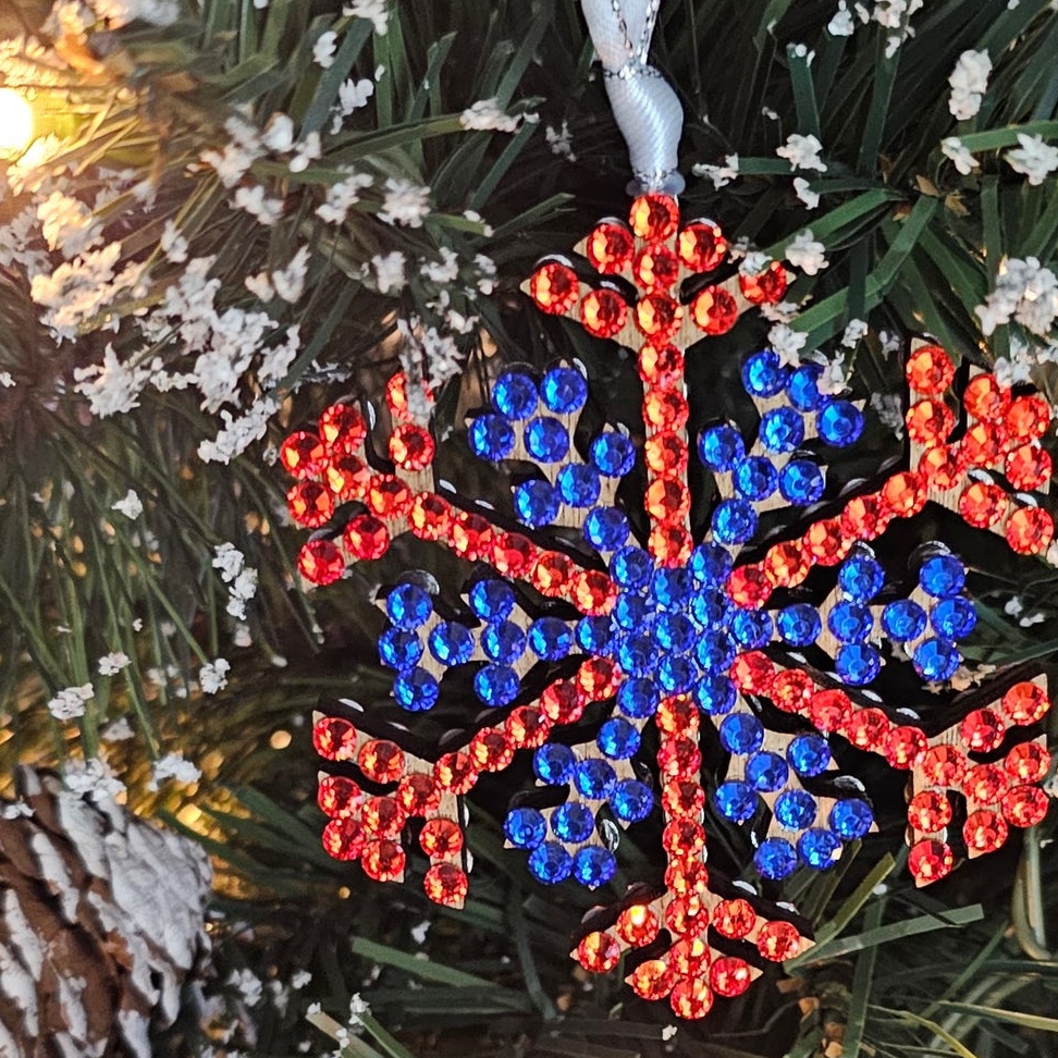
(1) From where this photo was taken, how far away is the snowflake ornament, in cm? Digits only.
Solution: 21.4
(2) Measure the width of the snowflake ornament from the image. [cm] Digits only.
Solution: 8.4
